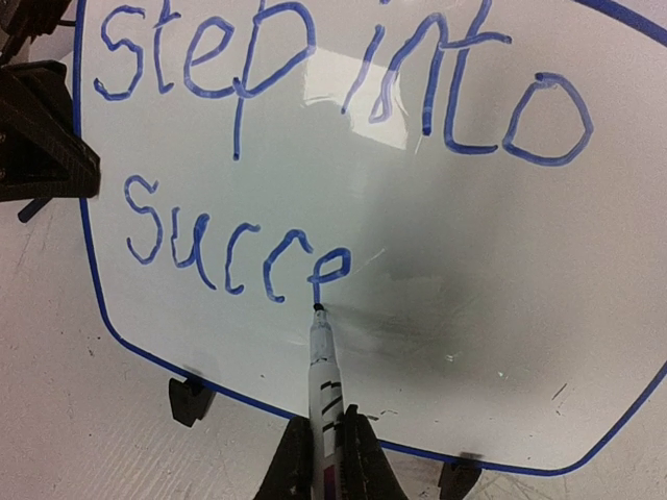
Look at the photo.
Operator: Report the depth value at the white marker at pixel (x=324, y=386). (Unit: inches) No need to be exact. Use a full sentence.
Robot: From where the picture was taken, the white marker at pixel (x=324, y=386) is about 4 in away.
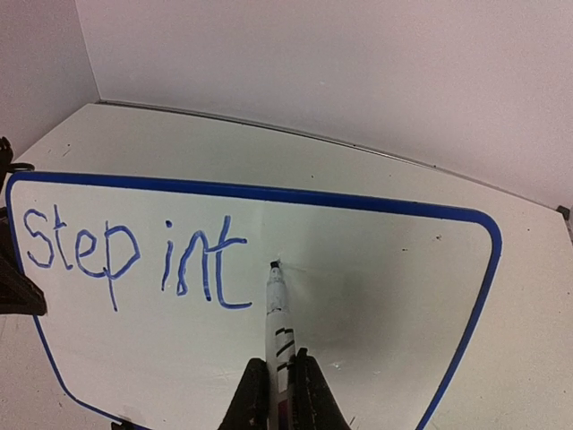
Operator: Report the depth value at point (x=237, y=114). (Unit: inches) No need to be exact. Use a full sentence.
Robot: From where the picture was taken, point (x=237, y=114) is about 24 in away.
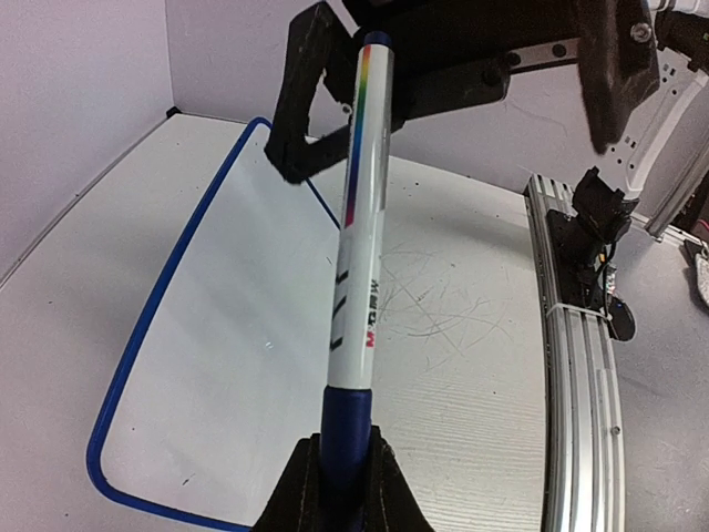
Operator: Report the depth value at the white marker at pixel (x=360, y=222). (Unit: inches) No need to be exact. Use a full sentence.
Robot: From where the picture was taken, the white marker at pixel (x=360, y=222) is about 3 in away.
